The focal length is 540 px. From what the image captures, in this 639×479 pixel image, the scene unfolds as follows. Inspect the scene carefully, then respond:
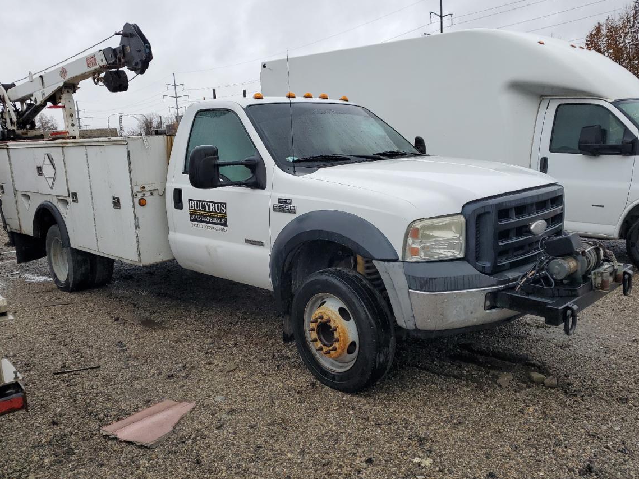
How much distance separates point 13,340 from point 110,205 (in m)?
1.47

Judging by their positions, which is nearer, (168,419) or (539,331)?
(168,419)

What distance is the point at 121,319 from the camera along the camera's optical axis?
5.39 meters

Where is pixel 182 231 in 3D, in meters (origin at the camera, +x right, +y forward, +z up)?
(-1.25, 4.97, 0.07)

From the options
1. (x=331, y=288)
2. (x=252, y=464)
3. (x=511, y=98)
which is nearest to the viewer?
(x=252, y=464)

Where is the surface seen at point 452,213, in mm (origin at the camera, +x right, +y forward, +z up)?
(798, 3247, 153)

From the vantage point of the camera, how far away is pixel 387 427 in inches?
129

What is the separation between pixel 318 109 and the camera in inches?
189

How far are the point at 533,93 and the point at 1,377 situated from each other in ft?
21.4

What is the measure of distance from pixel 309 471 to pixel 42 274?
236 inches

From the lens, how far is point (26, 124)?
860 centimetres

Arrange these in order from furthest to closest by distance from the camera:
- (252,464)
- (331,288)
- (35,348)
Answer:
1. (35,348)
2. (331,288)
3. (252,464)

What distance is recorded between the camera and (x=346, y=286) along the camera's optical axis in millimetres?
3486

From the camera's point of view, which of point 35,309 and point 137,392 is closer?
point 137,392

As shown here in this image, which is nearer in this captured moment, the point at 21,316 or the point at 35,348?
the point at 35,348

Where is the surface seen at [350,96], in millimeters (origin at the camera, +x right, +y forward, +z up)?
(490, 8591, 2262)

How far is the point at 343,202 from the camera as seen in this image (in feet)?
11.8

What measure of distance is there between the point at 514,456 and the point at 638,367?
1.67m

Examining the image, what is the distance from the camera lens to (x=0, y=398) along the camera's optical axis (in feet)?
8.27

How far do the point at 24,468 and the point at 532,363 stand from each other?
3.38 m

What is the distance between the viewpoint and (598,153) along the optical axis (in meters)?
6.33

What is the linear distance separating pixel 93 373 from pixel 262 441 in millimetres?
1728

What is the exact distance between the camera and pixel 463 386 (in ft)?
12.2
